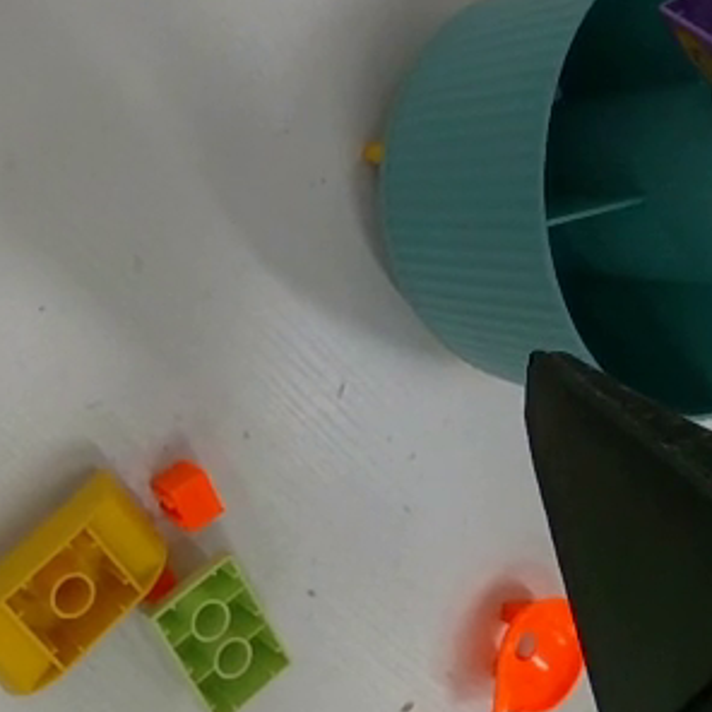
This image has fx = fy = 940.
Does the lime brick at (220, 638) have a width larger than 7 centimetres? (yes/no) No.
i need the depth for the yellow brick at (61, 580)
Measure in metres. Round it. I'd estimate 0.27 metres.
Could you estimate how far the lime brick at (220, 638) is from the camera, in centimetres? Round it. I'd estimate 30 centimetres.
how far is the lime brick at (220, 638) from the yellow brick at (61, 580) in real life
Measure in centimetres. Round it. Approximately 6 centimetres.
